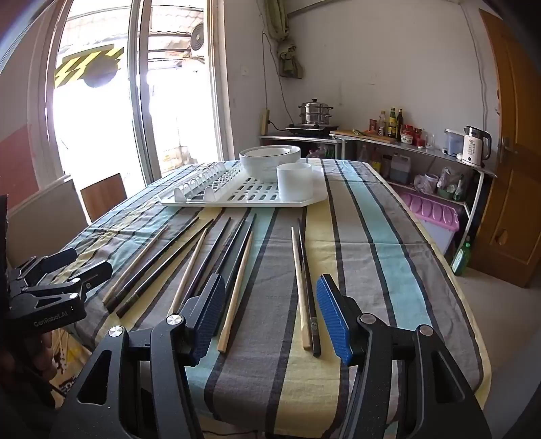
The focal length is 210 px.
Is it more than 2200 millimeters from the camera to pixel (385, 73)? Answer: Nope
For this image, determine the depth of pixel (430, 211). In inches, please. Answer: About 43.0 inches
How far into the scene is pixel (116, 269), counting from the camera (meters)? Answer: About 0.254 meters
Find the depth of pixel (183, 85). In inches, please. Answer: About 100.0 inches
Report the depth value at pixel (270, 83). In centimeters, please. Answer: About 152.8 centimeters
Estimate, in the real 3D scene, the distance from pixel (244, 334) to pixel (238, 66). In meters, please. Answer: About 1.757 meters
